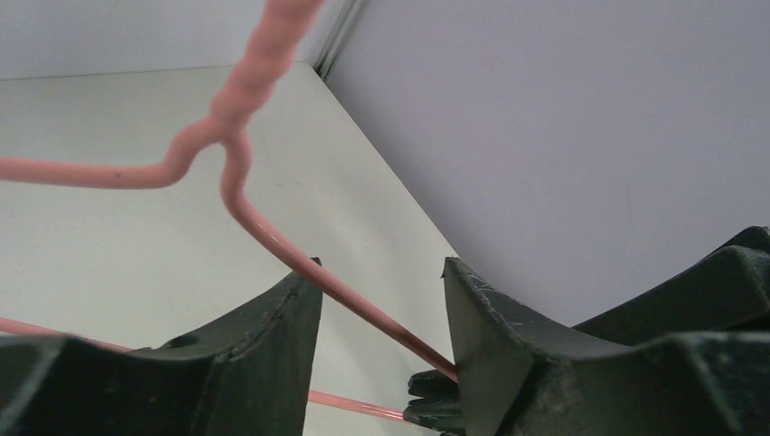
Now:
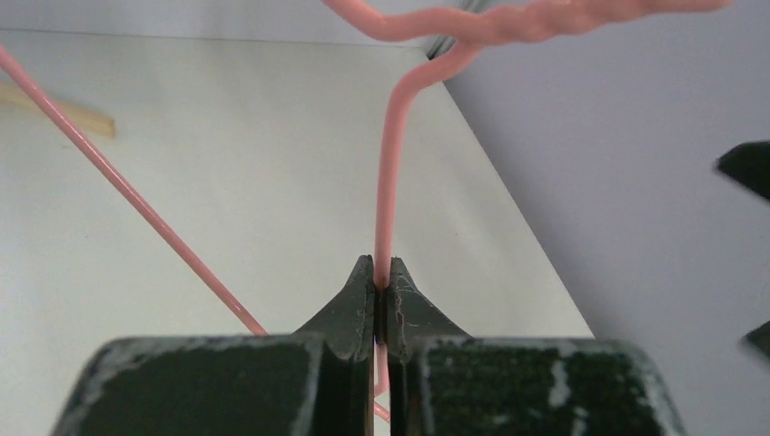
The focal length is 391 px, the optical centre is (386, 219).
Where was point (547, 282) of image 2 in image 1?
hidden
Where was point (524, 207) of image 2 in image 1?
[428, 207]
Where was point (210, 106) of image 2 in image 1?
[67, 156]
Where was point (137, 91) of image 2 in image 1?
out of view
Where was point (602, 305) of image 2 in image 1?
[509, 288]
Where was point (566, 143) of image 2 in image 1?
[455, 143]
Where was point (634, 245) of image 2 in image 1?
[526, 231]
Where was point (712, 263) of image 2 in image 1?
[589, 238]
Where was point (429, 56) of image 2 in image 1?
[316, 69]
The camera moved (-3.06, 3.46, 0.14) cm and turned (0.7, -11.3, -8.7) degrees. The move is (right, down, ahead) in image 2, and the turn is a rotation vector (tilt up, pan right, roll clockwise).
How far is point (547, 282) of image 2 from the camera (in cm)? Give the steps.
Match in image 1: hidden, so can't triangulate
Depth by eye ≈ 69.1 cm
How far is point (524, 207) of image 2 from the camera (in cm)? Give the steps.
Match in image 1: (428, 207)
Lens distortion: small
With the camera's turn undone = (428, 207) rotated by (-0.7, 11.3, 8.7) degrees = (509, 224)
Shift in y = 224 - 207 = 17 px
Pixels from centre = 224 - 219 = 5 px
Depth = (focal length * move down - pixels from centre * move ahead) / shift = (391 * 3.46 - 5 * 0.14) / 17 = (1352.86 - 0.7) / 17 = 1352.16 / 17 = 79.5 cm
